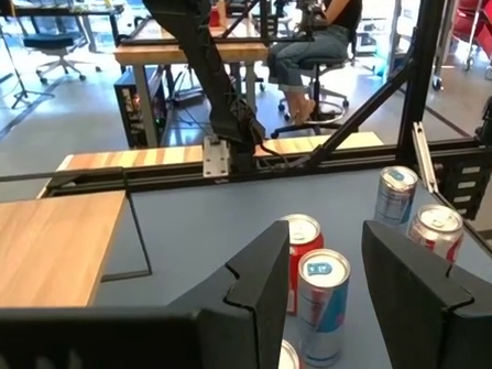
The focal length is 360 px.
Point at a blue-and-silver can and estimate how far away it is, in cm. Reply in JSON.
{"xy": [397, 176], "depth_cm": 52.7}
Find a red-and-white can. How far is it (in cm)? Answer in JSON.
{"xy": [305, 230], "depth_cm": 43.1}
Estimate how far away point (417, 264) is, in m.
0.074
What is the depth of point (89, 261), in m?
0.346
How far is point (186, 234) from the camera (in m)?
0.609
